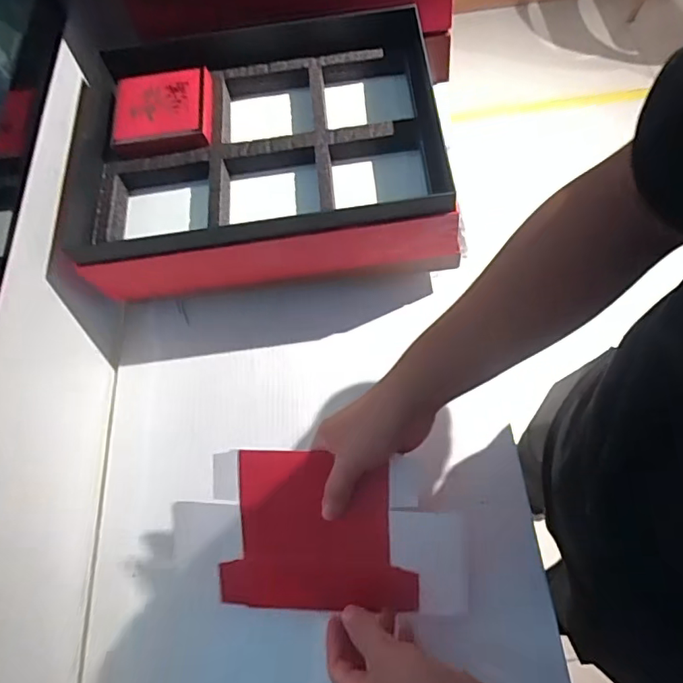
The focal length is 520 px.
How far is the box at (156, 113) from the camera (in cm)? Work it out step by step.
Endpoints: (113, 113), (213, 113)
Real size ≈ 10.7 cm
Size in pixels = 213 - 113 = 100 px
Depth = focal length × real size / size in pixels = 520 × 10.7 / 100 = 55.6 cm
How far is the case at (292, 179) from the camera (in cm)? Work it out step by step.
Endpoints: (59, 211), (449, 159)
Real size ≈ 42.1 cm
Size in pixels = √((449 - 59)² + (211 - 159)²) = 393 px
Depth = focal length × real size / size in pixels = 520 × 42.1 / 393 = 55.7 cm
